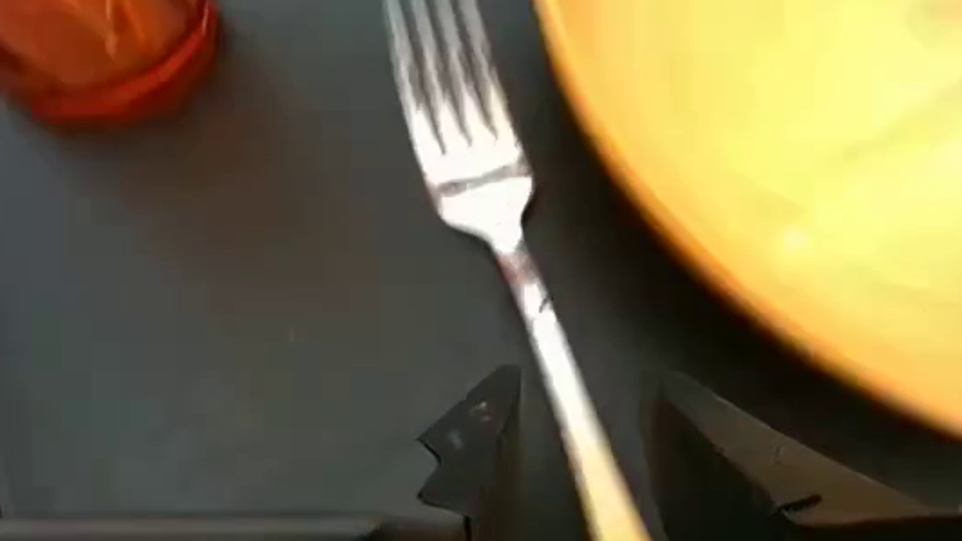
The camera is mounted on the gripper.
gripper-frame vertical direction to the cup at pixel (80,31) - up
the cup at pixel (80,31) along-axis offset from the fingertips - 0.05 m
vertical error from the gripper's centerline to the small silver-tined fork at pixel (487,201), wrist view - 0.03 m up
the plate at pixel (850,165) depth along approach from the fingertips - 0.07 m
